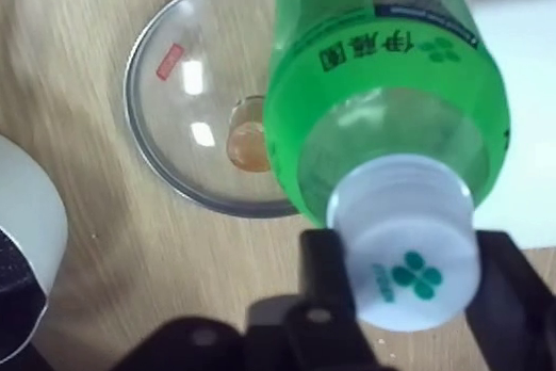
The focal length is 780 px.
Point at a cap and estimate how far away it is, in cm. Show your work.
Pixel: (401, 205)
Endpoints: (381, 156), (437, 326)
Apparent size = sqrt((437 - 381)^2 + (326 - 156)^2) = 179 px
Physical size: about 3.9 cm
Depth = focal length * physical size / apparent size = 780 * 3.9 / 179 = 17.0 cm
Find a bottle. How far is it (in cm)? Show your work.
Pixel: (386, 96)
Endpoints: (270, 160), (493, 60)
Apparent size = sqrt((493 - 270)^2 + (160 - 60)^2) = 244 px
Physical size: about 6.1 cm
Depth = focal length * physical size / apparent size = 780 * 6.1 / 244 = 19.5 cm
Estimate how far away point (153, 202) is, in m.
0.549
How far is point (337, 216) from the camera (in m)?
0.173
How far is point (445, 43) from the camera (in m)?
0.187
